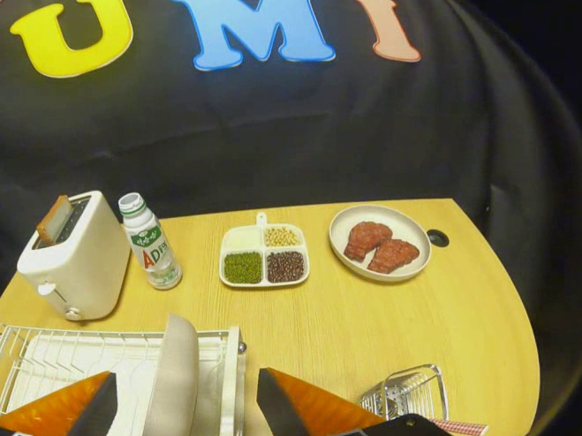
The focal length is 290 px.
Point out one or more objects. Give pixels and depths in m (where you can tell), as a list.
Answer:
- small wire basket [408, 391]
- white wire dish rack [41, 357]
- white toaster [76, 260]: 0.314 m
- light wooden table [368, 330]: 0.396 m
- pale round plate [169, 402]

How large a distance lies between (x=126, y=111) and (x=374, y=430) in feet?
2.338

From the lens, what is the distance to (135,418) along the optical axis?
0.240 metres

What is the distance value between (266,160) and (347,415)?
68.8cm

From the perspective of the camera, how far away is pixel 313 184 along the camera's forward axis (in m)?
0.801

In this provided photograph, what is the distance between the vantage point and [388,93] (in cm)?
68.3

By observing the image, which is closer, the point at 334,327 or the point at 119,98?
the point at 334,327

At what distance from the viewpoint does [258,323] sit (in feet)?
1.325

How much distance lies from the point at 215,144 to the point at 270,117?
5.98 inches

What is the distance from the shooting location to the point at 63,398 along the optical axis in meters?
0.068

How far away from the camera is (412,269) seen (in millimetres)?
489

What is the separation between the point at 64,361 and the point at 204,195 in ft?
1.844

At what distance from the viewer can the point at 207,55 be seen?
52.8 cm

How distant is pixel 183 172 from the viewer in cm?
67.9

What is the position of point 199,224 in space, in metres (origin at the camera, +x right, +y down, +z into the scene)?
(-0.203, 0.015, 0.623)

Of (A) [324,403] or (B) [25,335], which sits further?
(B) [25,335]

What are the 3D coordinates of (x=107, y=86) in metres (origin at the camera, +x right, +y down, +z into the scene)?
(-0.363, -0.362, 0.492)

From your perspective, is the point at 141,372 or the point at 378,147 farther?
the point at 378,147
